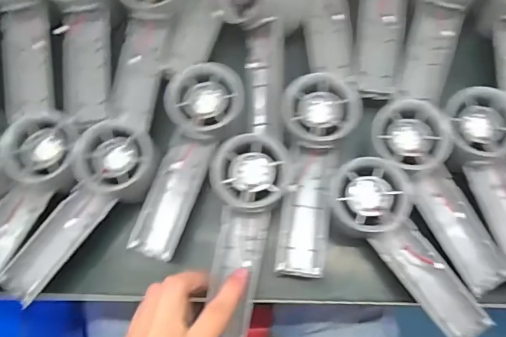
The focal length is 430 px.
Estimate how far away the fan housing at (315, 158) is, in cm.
34.5
